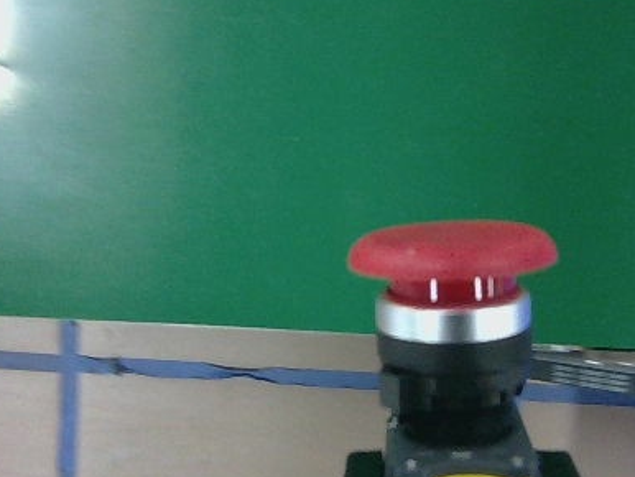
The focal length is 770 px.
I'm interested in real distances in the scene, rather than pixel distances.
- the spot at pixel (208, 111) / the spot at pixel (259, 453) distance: 20.1 centimetres.
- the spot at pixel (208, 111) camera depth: 32.1 centimetres.
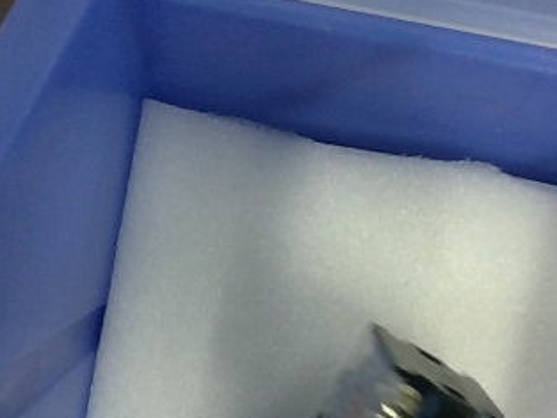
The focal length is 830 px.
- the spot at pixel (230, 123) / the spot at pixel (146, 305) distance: 5.2 centimetres.
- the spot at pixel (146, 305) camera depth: 21.5 centimetres.
